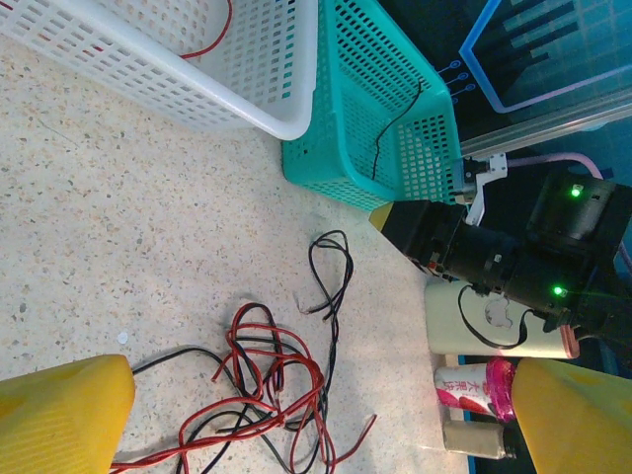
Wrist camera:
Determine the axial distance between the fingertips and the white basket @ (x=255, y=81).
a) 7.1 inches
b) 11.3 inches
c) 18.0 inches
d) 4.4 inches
b)
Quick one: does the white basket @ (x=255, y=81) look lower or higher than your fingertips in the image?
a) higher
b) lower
a)
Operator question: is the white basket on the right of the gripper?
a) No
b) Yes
a)
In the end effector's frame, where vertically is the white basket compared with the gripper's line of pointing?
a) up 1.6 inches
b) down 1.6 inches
a)
